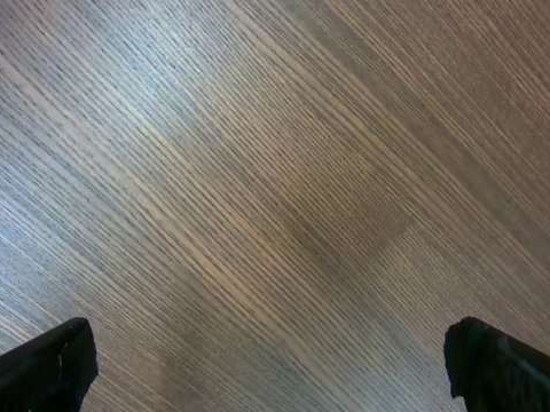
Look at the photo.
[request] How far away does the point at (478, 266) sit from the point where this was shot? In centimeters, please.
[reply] approx. 20.4 cm
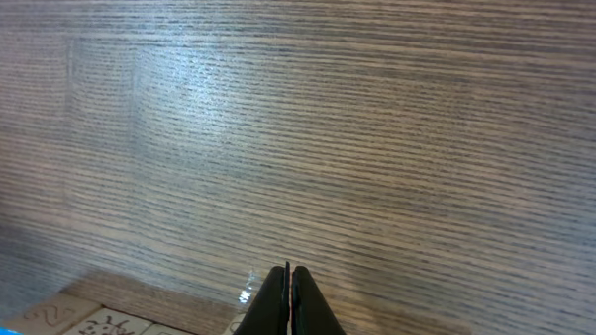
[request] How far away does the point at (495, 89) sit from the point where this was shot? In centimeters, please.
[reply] approx. 11.1 cm
